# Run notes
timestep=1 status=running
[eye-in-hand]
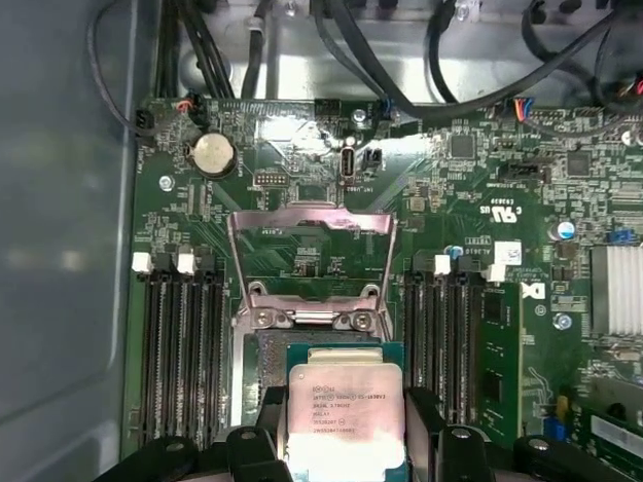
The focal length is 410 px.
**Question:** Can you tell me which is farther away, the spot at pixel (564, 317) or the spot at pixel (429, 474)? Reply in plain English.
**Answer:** Of the pair the spot at pixel (564, 317) and the spot at pixel (429, 474), the one farther out is the spot at pixel (564, 317).

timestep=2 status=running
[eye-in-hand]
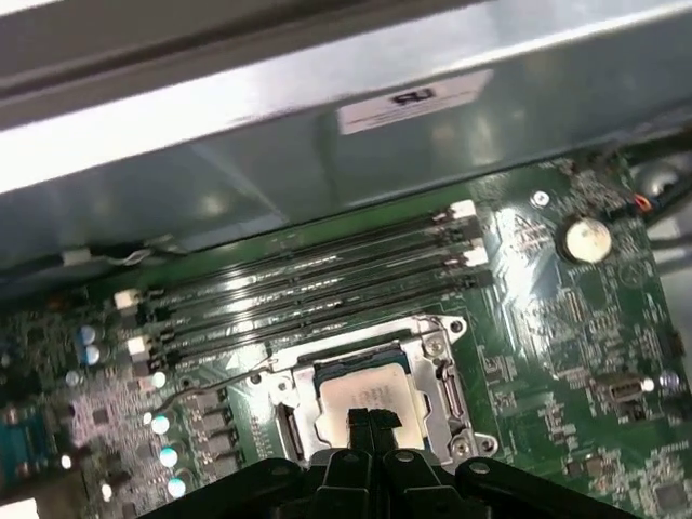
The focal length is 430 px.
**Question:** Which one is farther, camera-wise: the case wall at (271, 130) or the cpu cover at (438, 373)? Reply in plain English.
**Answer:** Of the case wall at (271, 130) and the cpu cover at (438, 373), the more remote from the camera is the cpu cover.

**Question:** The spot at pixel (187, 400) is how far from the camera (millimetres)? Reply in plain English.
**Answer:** The depth of the spot at pixel (187, 400) is 196 mm.

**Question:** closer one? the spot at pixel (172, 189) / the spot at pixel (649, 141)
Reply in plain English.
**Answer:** Between the spot at pixel (172, 189) and the spot at pixel (649, 141), the lens is nearest to the spot at pixel (172, 189).

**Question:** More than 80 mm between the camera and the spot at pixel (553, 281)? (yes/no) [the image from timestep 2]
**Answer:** yes

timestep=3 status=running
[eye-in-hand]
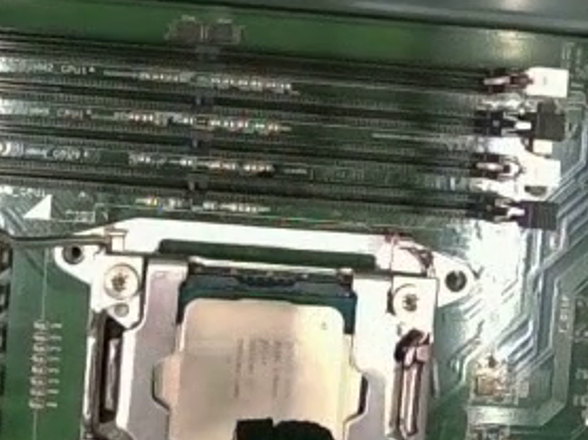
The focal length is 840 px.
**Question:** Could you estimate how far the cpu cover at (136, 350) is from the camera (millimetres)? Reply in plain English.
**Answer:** Looking through the camera, the cpu cover at (136, 350) is about 200 mm away.

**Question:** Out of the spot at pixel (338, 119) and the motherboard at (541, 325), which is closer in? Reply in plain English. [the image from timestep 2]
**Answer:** Depth-wise, of the spot at pixel (338, 119) and the motherboard at (541, 325), the nearer is the spot at pixel (338, 119).

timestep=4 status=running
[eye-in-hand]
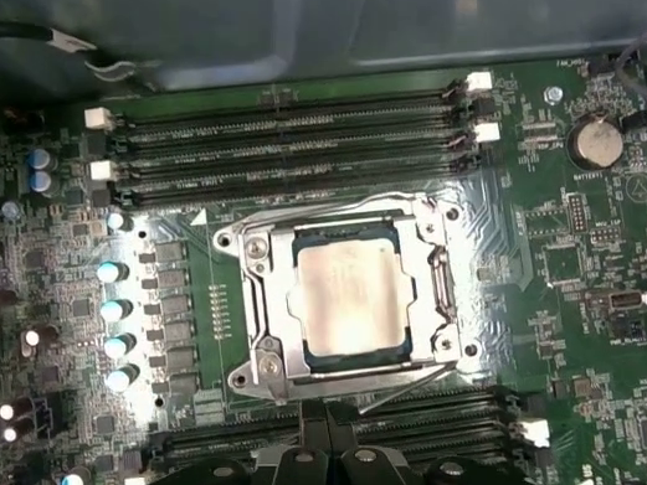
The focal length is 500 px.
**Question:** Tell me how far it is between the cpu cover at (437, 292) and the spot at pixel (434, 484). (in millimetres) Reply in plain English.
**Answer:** The direct distance between the cpu cover at (437, 292) and the spot at pixel (434, 484) works out to 100 mm.

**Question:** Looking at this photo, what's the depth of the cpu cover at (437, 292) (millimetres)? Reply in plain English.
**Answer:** The cpu cover at (437, 292) appears at a camera distance of 199 mm.

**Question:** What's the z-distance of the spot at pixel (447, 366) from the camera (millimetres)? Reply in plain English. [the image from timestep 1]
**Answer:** The depth at the spot at pixel (447, 366) is 192 mm.

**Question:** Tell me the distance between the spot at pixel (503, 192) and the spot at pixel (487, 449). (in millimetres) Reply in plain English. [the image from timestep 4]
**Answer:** The spot at pixel (487, 449) lies at a distance from the spot at pixel (503, 192) of about 104 mm.

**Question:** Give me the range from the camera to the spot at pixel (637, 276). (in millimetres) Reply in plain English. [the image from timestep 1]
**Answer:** From where the picture was taken, the spot at pixel (637, 276) is about 187 mm away.

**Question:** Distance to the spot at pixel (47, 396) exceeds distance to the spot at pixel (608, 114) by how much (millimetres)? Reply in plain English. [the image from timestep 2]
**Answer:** The spot at pixel (47, 396) is more remote from the camera than the spot at pixel (608, 114) by 55 mm.

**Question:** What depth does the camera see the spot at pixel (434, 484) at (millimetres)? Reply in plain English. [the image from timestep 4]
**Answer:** The distance from the camera to the spot at pixel (434, 484) is 107 mm.

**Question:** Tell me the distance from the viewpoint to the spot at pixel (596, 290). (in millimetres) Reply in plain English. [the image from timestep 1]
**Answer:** The depth at the spot at pixel (596, 290) is 194 mm.

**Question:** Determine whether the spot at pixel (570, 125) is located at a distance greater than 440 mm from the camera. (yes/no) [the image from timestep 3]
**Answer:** no

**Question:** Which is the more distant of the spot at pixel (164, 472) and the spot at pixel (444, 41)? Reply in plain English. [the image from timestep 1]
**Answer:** Of the spot at pixel (164, 472) and the spot at pixel (444, 41), the more distant from the viewpoint is the spot at pixel (444, 41).

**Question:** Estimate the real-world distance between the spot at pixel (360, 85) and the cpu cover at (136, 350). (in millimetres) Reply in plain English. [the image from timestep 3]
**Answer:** The direct distance between the spot at pixel (360, 85) and the cpu cover at (136, 350) works out to 83 mm.

